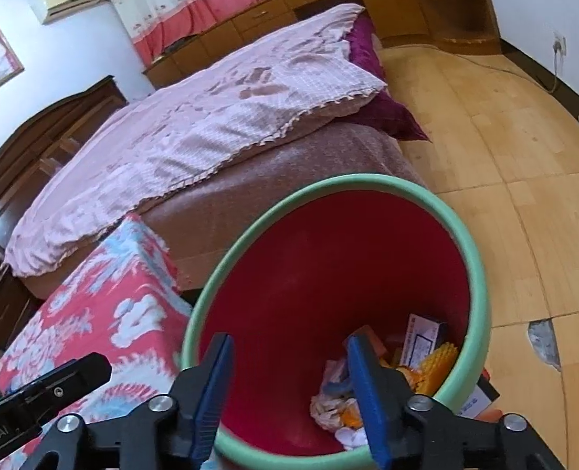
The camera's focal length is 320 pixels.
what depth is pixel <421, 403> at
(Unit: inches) 2.8 inches.
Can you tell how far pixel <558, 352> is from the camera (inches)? 19.2 inches.
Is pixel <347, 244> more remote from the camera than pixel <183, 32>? No.
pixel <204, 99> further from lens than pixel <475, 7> No.
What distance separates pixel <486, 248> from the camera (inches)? 30.0 inches.
